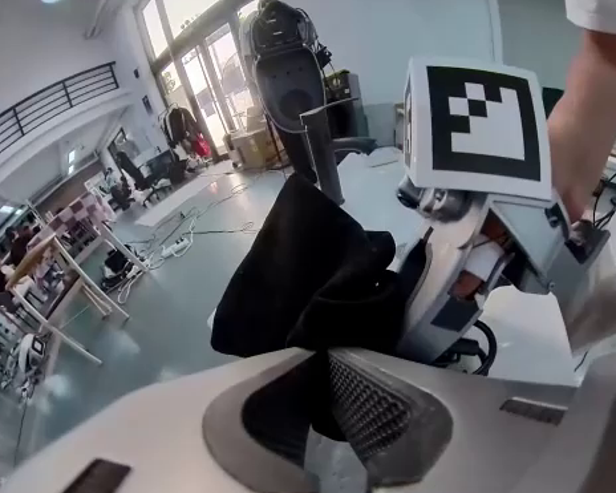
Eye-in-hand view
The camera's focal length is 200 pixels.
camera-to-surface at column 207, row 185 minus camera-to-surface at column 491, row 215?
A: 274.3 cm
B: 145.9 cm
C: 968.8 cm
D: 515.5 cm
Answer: A: 274.3 cm
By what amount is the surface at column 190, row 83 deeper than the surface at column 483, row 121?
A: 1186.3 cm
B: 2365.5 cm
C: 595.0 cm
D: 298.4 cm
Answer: D: 298.4 cm
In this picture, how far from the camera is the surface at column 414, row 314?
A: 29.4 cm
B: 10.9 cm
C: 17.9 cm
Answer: B: 10.9 cm
